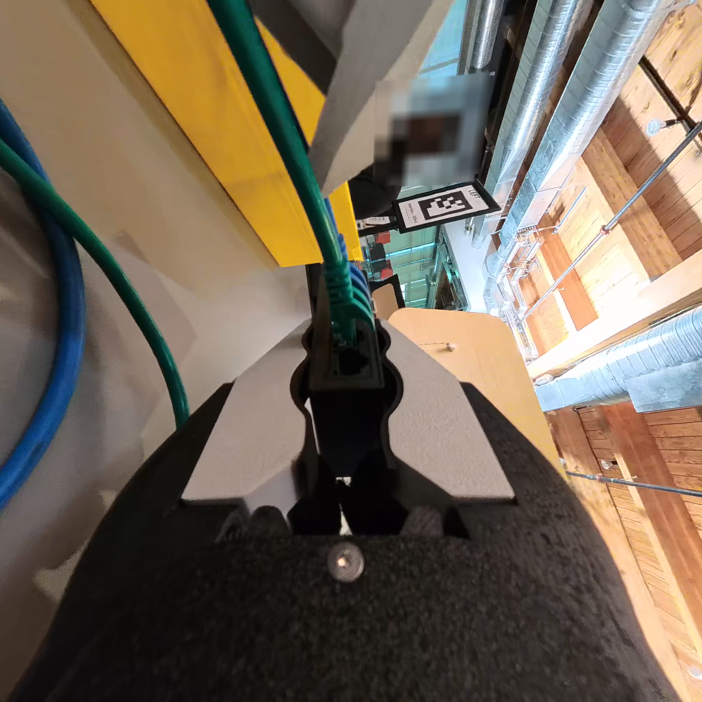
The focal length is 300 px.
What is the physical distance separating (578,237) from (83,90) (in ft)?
16.479

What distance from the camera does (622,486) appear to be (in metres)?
4.029

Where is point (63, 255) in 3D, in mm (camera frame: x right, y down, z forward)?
(-100, -33, 106)

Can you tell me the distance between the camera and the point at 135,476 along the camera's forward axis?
6.7 centimetres

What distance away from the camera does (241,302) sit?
25.0 cm

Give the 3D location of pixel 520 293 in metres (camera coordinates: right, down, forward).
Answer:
(2.751, -0.928, 4.945)

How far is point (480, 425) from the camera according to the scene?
0.079 m

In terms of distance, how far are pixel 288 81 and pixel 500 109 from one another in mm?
5936

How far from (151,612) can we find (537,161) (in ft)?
14.756

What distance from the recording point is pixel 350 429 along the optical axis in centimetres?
10.2

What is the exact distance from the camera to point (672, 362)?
201.6cm

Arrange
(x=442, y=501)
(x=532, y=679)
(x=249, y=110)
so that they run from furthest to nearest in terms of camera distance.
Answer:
(x=249, y=110), (x=442, y=501), (x=532, y=679)

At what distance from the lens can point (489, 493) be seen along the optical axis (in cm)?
6.4

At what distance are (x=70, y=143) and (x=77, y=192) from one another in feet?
0.070

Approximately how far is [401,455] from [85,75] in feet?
0.691

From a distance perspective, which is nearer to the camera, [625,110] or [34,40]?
[34,40]

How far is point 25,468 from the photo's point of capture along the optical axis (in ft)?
0.276

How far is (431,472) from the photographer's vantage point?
0.222 feet

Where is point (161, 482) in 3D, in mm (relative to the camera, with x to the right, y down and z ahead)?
(-41, 29, 66)

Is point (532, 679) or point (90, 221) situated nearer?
point (532, 679)

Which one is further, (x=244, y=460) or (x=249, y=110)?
(x=249, y=110)

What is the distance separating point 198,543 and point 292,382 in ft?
0.157

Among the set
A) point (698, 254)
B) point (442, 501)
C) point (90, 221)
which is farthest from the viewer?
point (698, 254)
